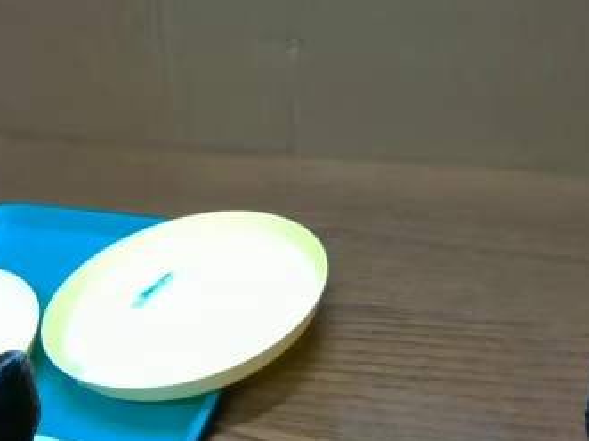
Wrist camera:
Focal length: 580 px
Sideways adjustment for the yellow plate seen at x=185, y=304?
left by 8.7 cm
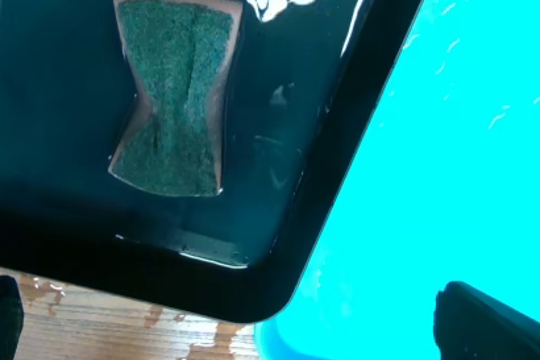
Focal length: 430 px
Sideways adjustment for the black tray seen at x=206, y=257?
left by 1.4 cm
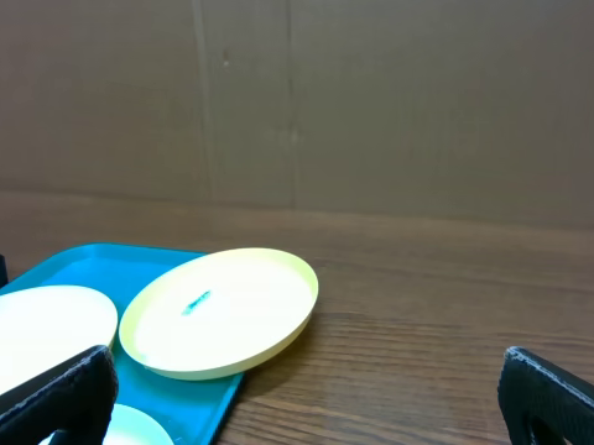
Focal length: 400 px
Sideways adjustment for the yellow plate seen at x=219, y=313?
left by 8.7 cm
